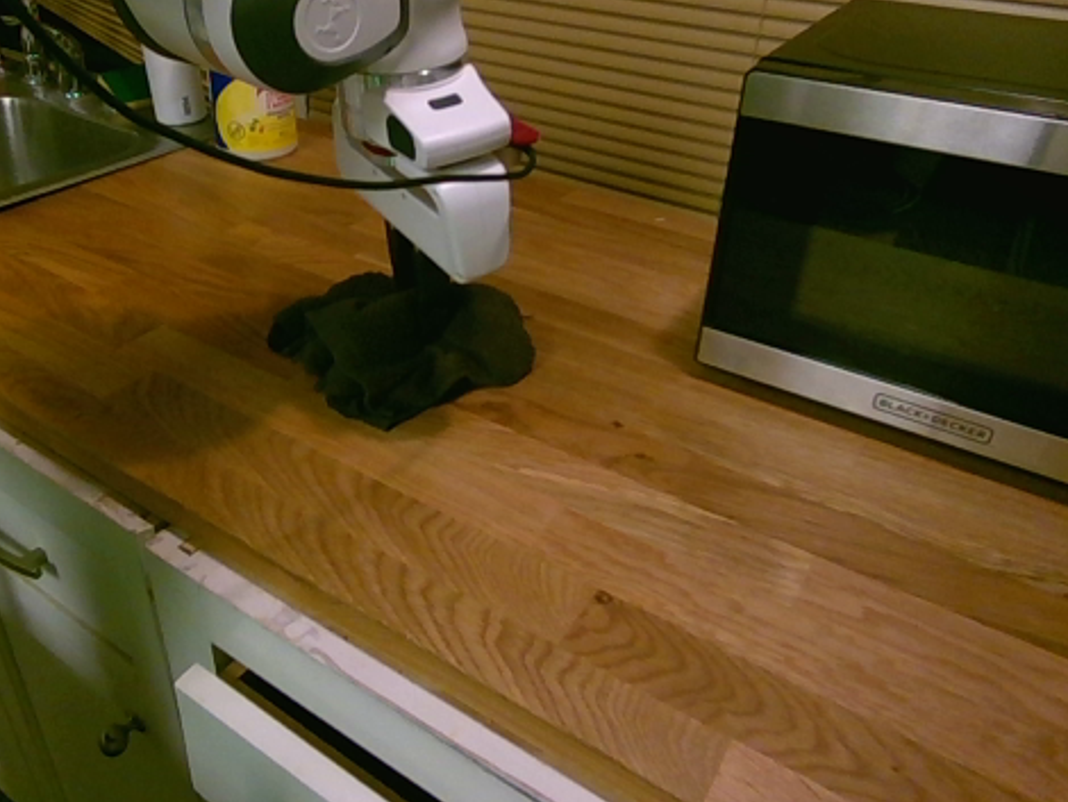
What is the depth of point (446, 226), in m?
0.545
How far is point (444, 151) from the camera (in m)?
0.524
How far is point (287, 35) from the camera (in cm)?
45.8
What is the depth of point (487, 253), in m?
0.558
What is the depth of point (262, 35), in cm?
45.7
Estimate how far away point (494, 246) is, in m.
0.558
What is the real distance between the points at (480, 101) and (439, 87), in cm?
2.7
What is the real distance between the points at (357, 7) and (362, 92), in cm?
8.2
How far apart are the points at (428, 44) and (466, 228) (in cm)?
11.2
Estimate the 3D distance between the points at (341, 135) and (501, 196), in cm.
17.9
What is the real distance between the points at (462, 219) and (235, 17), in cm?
17.3
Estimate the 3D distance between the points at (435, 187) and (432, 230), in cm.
4.6
